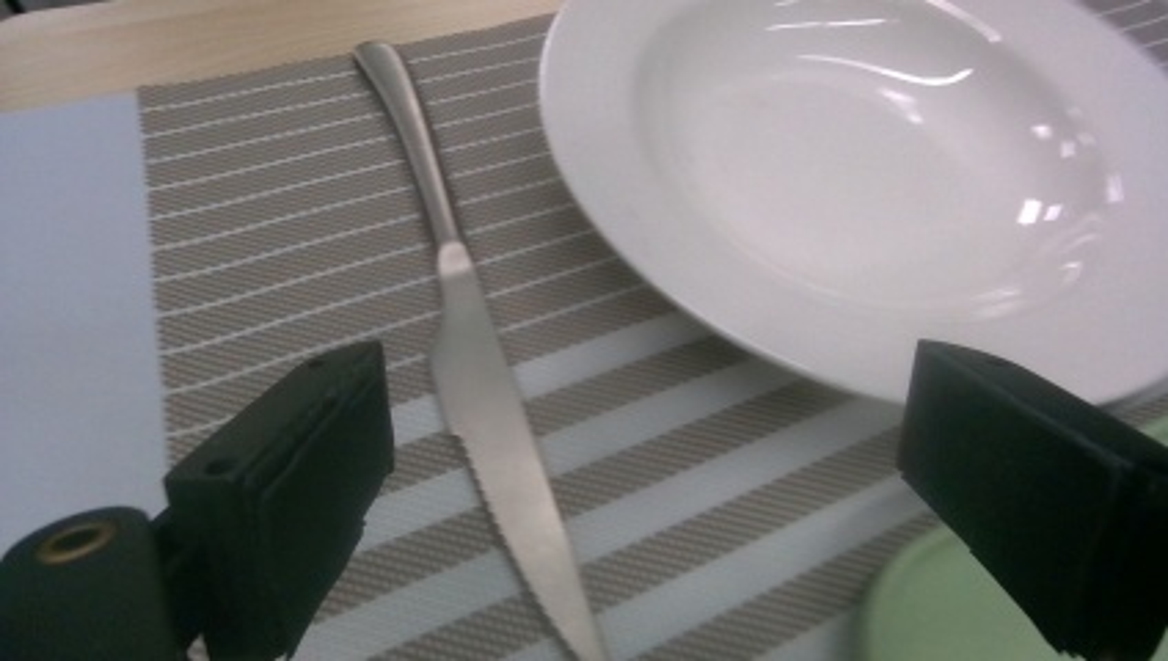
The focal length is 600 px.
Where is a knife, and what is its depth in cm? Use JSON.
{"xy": [475, 362], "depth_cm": 16.6}
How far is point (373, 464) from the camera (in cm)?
8.6
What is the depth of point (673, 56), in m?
0.211
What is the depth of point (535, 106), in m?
0.224
